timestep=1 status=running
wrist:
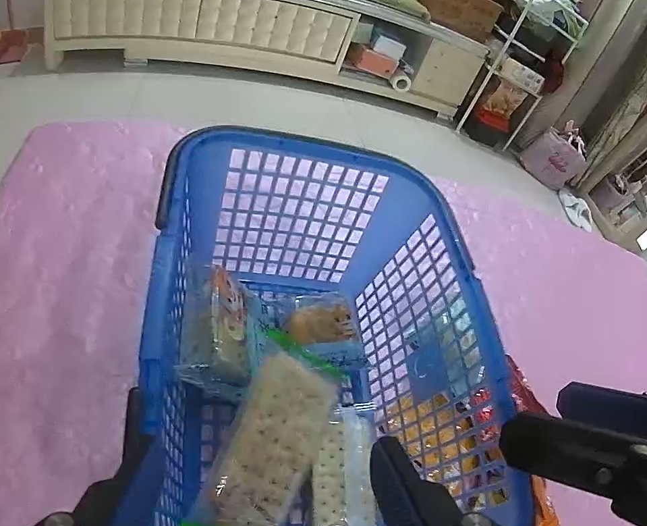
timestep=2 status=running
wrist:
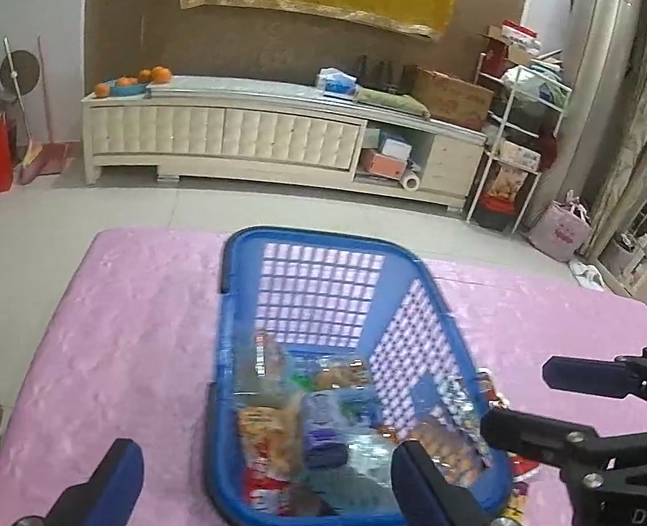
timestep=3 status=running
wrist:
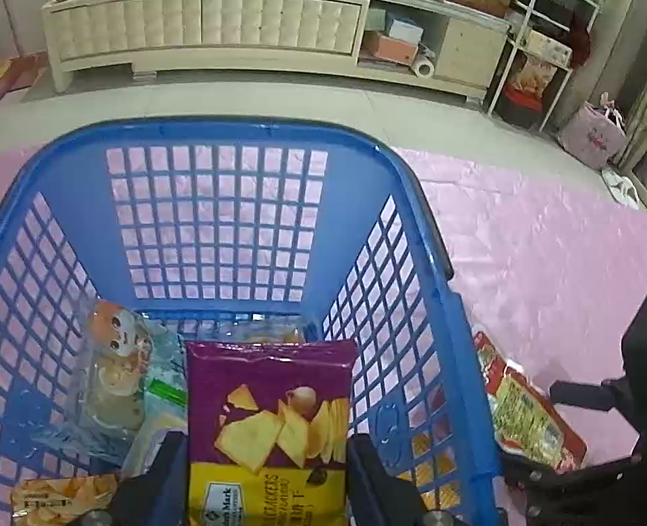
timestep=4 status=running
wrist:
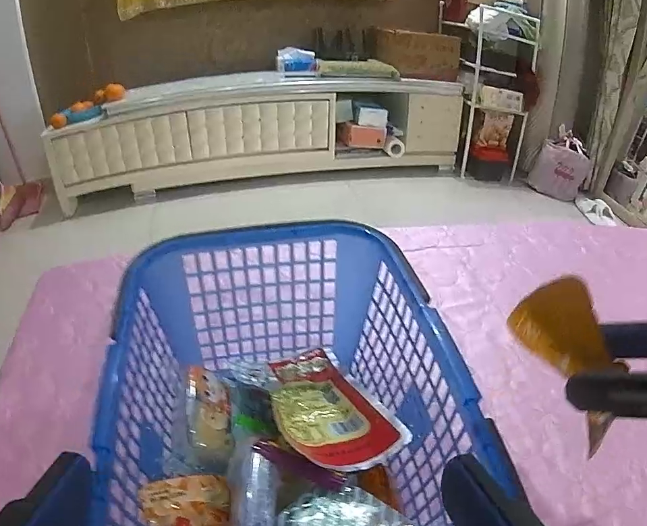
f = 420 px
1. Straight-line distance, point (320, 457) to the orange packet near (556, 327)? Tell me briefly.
Close to 13.2 cm.
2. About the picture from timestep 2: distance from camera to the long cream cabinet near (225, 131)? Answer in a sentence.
I'd say 142.8 cm.
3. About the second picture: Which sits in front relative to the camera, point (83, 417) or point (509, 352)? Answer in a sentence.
Point (83, 417) sits closer.
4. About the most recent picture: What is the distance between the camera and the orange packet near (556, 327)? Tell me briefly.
Close to 15.8 cm.
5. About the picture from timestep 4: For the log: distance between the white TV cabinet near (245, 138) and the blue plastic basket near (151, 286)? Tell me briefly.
Looks like 126.6 cm.
